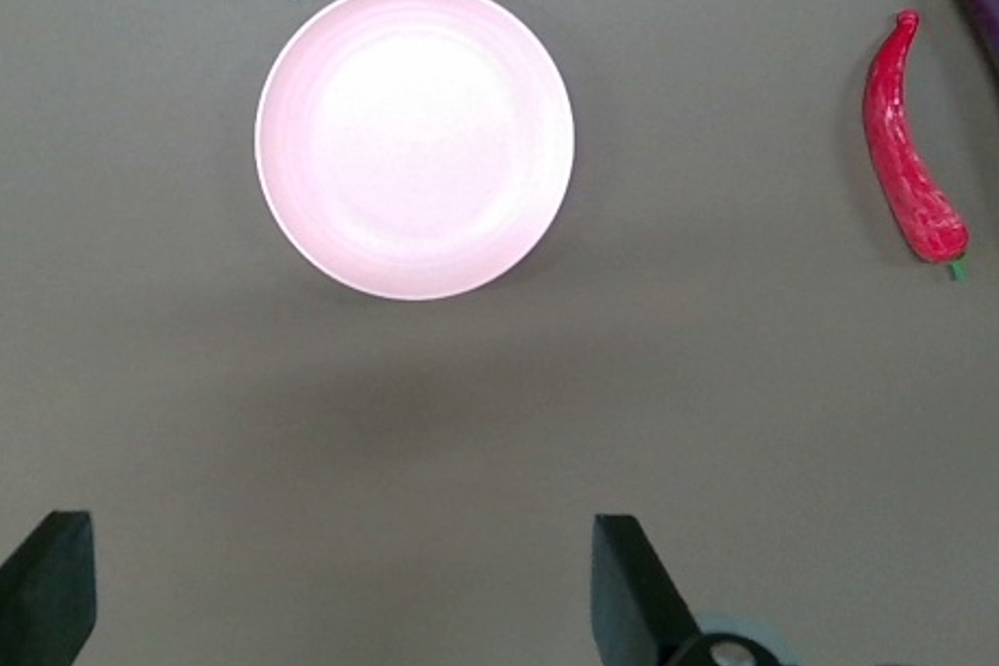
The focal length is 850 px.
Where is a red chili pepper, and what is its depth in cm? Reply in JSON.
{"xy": [930, 225], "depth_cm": 52.7}
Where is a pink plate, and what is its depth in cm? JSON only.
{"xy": [414, 116], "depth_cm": 54.0}
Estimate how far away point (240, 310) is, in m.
0.566
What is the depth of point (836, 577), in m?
0.579
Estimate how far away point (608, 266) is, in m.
0.555
